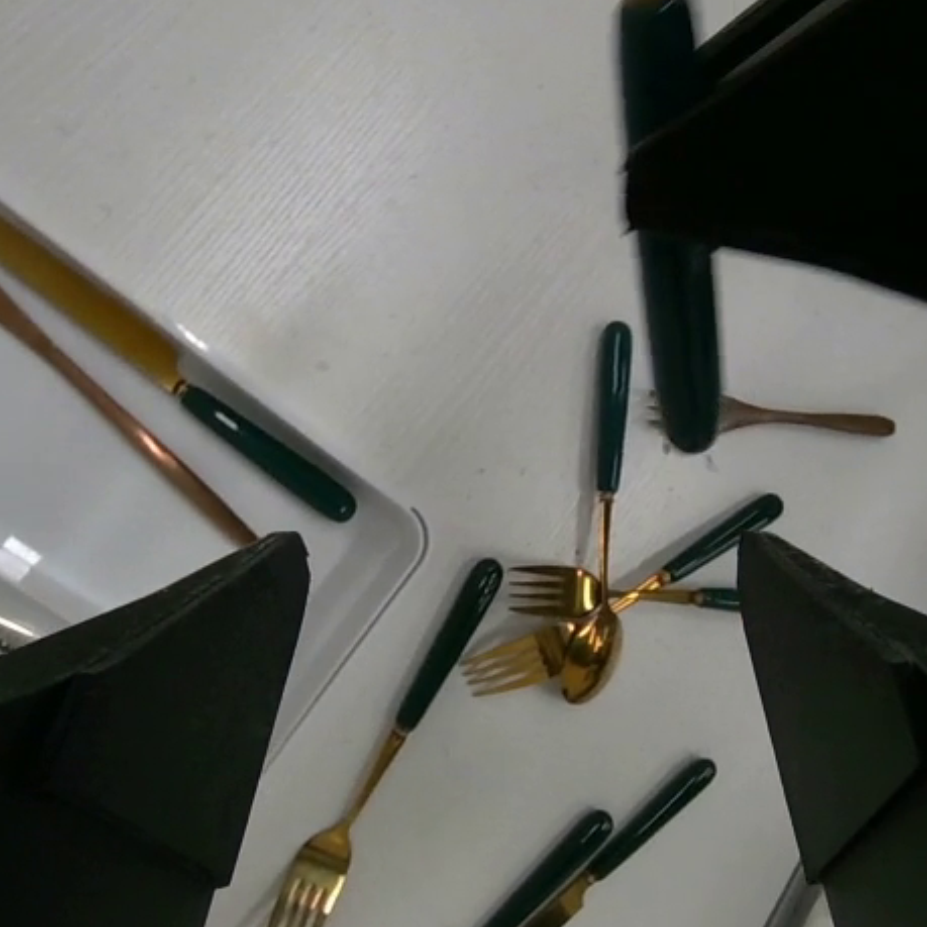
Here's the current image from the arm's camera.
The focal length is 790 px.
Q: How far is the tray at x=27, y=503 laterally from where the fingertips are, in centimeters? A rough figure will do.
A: The sideways correction needed to align the end effector with the tray at x=27, y=503 is 19 centimeters left.
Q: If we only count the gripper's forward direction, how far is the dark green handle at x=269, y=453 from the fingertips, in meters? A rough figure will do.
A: Measured along the approach axis, the fingertips are short of the dark green handle at x=269, y=453 by 0.12 meters.
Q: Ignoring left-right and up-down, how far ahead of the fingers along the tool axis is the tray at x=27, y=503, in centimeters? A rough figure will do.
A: The forward offset of the tray at x=27, y=503 from the gripper's fingertips along the gripper's pointing direction is 9 centimeters.
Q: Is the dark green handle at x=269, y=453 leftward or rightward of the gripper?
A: To line up with the dark green handle at x=269, y=453, the gripper must shift left.
